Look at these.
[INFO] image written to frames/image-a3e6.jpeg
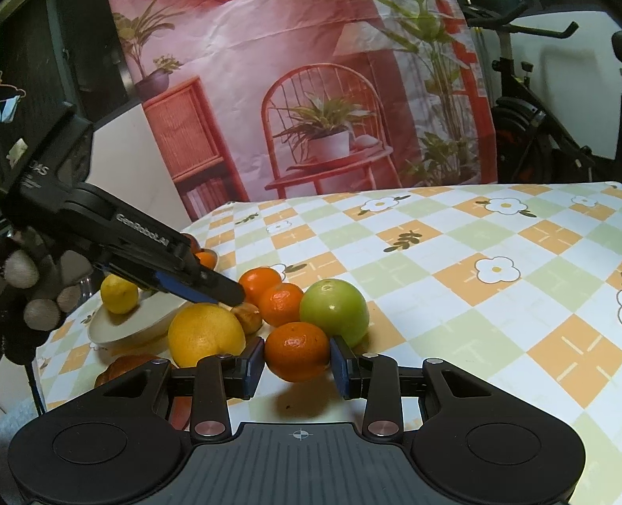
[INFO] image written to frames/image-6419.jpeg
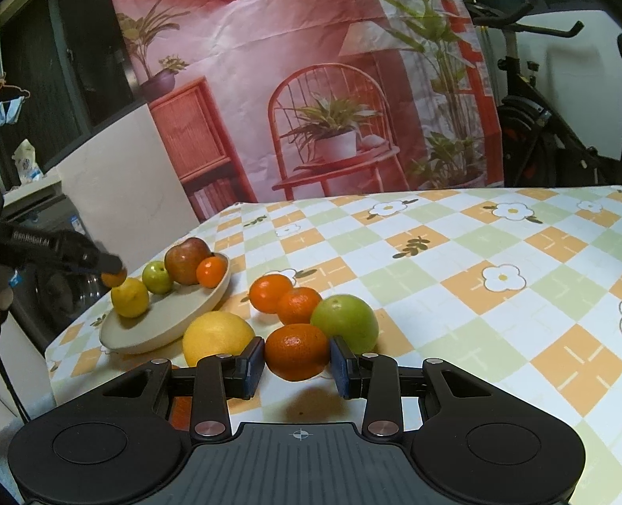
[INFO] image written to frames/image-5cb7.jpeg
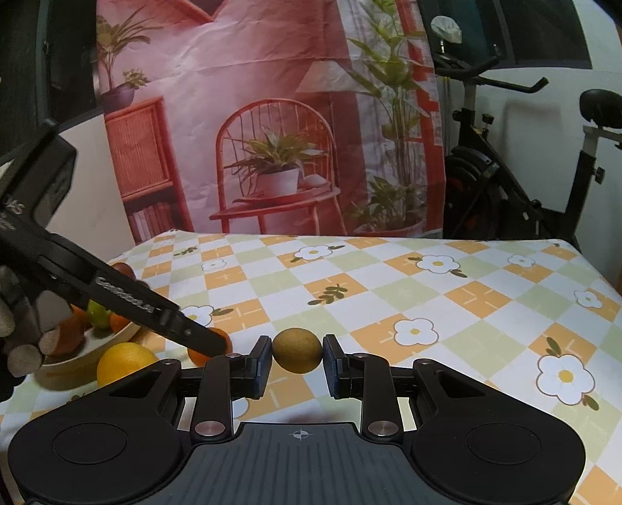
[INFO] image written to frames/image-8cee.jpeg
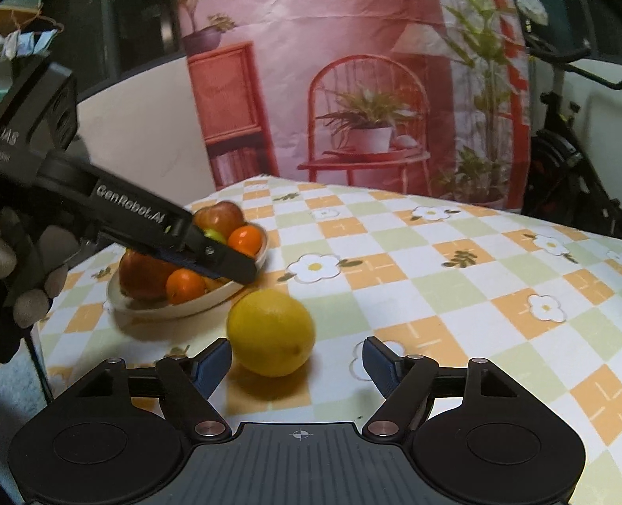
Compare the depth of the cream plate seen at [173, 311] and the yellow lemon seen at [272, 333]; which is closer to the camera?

The yellow lemon.

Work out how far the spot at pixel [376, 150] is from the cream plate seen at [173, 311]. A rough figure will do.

34 inches.

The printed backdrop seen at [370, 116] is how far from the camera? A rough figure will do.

34 inches.

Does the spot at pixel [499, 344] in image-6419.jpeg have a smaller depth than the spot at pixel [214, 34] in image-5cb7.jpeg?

Yep.

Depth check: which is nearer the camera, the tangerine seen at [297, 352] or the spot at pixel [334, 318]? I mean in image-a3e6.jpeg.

The tangerine seen at [297, 352].

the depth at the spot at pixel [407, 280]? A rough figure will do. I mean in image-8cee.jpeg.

10 inches.

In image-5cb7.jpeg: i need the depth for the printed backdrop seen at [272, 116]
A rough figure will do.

35 inches.

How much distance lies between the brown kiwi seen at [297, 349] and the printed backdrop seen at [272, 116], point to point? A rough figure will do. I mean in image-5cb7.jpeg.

36 inches.

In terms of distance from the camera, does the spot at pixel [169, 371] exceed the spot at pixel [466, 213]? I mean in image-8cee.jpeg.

Nope.

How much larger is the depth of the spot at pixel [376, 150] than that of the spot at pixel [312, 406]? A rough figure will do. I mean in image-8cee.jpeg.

30 inches.

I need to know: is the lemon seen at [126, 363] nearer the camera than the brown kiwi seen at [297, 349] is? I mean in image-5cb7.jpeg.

Nope.

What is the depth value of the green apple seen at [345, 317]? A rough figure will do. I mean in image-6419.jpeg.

7 inches.

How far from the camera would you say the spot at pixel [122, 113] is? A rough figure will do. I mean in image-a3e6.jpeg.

39 inches.

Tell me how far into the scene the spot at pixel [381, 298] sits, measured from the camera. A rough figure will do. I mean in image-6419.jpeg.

10 inches.

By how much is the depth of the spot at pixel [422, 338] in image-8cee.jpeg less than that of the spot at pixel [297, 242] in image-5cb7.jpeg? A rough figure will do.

11 inches.

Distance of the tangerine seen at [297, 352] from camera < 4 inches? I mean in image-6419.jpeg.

Nope.

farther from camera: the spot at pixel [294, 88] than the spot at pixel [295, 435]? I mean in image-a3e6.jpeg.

Yep.

